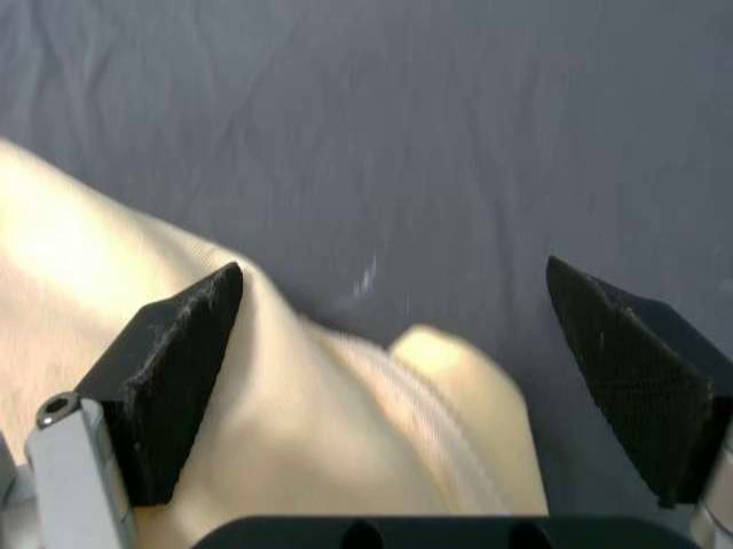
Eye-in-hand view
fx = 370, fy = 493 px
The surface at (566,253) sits 6.5 in from the camera.
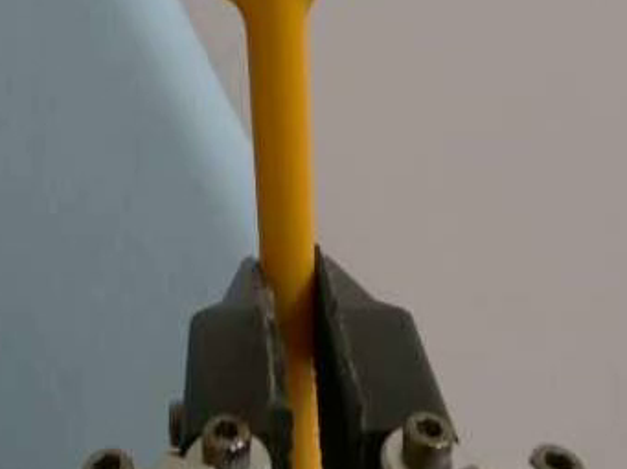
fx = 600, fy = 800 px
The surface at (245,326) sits 4.3 in from the camera.
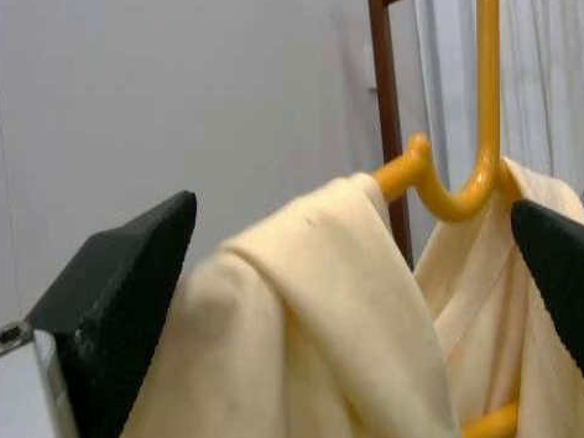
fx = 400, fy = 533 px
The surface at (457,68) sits 46.4 in from the camera.
